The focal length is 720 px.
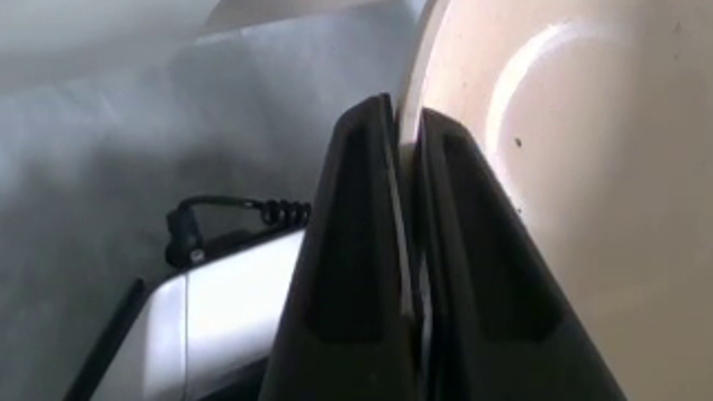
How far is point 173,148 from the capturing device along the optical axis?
0.781 meters

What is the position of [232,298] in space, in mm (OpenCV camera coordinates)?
(-97, 77, 573)

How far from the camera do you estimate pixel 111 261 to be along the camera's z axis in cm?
75.3

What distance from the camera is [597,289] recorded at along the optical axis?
176 mm

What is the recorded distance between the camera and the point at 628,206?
0.177 meters

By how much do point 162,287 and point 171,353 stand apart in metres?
0.050

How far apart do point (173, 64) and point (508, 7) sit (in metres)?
0.679

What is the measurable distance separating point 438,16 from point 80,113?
693 mm

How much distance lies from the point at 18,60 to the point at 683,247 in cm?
46.1

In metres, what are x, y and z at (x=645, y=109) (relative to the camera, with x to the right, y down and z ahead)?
(0.070, -0.022, 0.174)

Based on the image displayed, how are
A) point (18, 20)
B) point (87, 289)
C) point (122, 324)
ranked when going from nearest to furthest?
point (18, 20), point (122, 324), point (87, 289)

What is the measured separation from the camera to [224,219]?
0.613m

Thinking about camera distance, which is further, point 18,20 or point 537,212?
point 18,20

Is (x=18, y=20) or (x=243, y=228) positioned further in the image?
(x=243, y=228)

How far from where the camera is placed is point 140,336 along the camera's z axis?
0.542 meters

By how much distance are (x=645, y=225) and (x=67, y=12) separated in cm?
37.4

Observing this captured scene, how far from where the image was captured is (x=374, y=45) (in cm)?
89.4

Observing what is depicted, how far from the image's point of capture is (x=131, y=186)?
2.494 feet

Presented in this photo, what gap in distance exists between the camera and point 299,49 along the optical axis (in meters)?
0.846

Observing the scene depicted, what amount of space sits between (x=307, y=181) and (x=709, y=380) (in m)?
0.709

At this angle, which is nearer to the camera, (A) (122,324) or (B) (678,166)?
(B) (678,166)

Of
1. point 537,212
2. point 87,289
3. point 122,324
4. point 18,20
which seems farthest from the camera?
point 87,289

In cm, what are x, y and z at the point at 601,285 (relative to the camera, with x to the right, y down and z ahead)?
(6.0, 2.0, 17.7)
